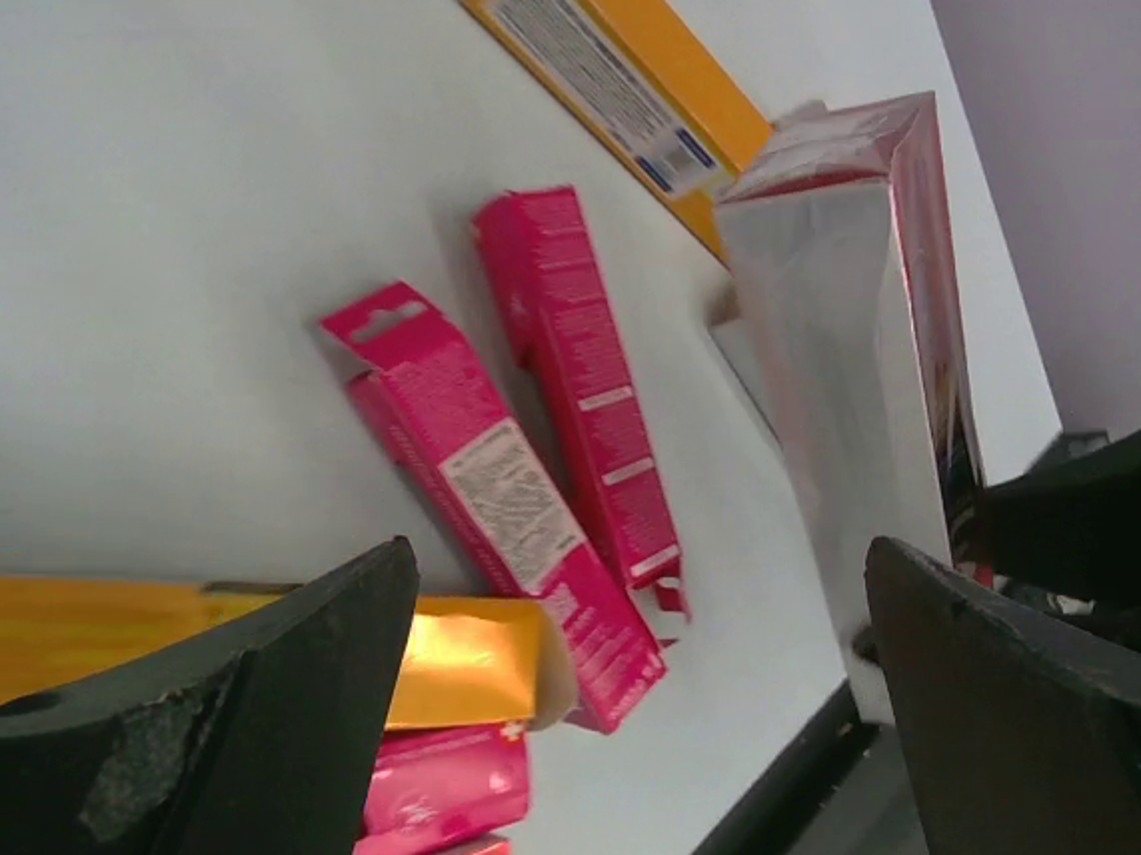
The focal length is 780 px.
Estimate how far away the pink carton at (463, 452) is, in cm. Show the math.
True size ≈ 17.9 cm
Opposite edges: (362, 299), (632, 705)
Size in the image = sqrt((632 - 362)^2 + (705 - 299)^2) = 488 px
Depth = focal length * true size / size in the image = 780 * 17.9 / 488 = 28.6 cm
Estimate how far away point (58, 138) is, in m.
0.229
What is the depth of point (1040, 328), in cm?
74.1
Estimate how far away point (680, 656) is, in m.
0.365
